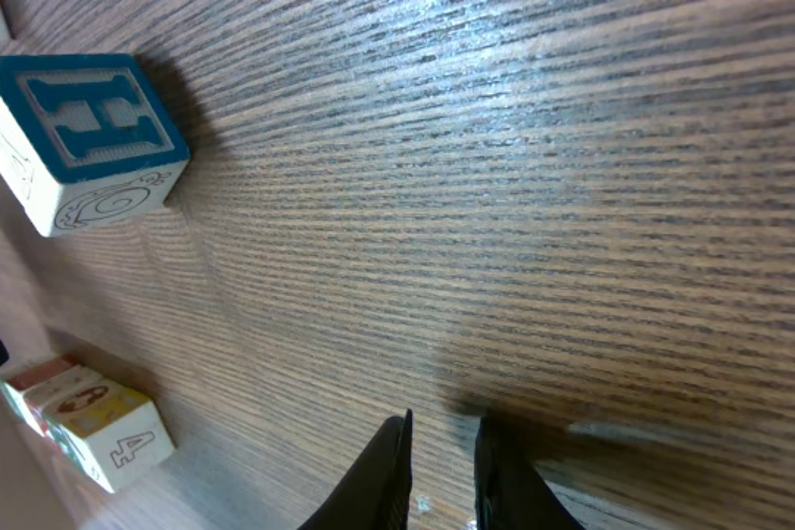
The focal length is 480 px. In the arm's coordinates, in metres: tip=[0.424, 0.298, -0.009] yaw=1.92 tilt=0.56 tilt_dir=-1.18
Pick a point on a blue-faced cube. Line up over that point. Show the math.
Blue-faced cube: pixel (86, 146)
Going straight down, the gripper lands at: (461, 419)
Offset right in the image ≈ -0.084 m
Offset up in the image ≈ 0.050 m
Image right, in the arm's axes = (cos(yaw), sin(yaw)) = (cos(1.92), sin(1.92)) = (-0.342, 0.940)
Image up, in the arm's axes = (-sin(yaw), cos(yaw)) = (-0.940, -0.342)
Move = offset right × image right + offset up × image up = -0.084 × (-0.342, 0.940) + 0.050 × (-0.940, -0.342) = (-0.018, -0.096) m
New position = tip + move = (0.424, 0.298) + (-0.018, -0.096) = (0.406, 0.202) m
Distance to move = √((-0.018)² + (-0.096)²) = 0.098 m
Lined up before moving (within 0.02 m)? 0.098 ≥ 0.02, so no
